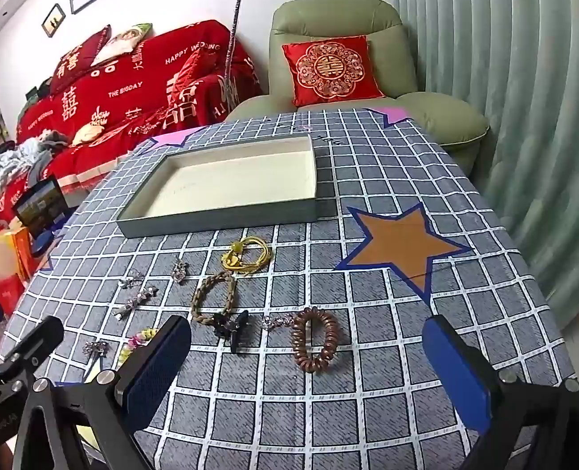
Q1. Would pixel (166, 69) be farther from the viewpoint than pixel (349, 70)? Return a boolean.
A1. true

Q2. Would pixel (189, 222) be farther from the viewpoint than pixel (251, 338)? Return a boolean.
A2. true

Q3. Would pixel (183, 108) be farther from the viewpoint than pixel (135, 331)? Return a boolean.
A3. true

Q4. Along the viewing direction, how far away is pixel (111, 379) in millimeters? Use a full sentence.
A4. The distance between the lens and pixel (111, 379) is 61 mm.

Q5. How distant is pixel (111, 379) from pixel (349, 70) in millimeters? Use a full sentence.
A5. Pixel (349, 70) and pixel (111, 379) sit about 1309 mm from each other.

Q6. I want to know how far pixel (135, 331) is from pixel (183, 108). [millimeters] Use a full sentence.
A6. Between pixel (135, 331) and pixel (183, 108), the distance is 1045 mm.

